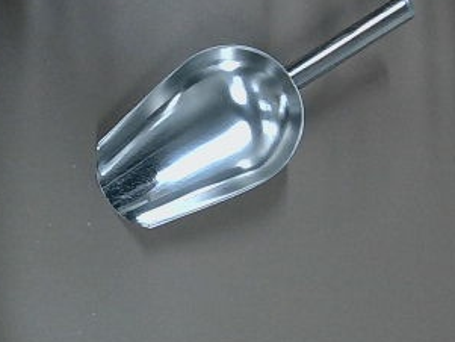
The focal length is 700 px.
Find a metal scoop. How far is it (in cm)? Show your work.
Location: (216, 129)
Opposite edges: (231, 46), (288, 160)
Apparent size = √((288 − 231)² + (160 − 46)²) = 127 px
True size ≈ 8.5 cm
Depth = focal length × true size / apparent size = 700 × 8.5 / 127 = 46.9 cm
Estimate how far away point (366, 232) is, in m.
0.502
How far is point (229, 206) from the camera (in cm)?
49.9
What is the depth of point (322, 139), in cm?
50.6
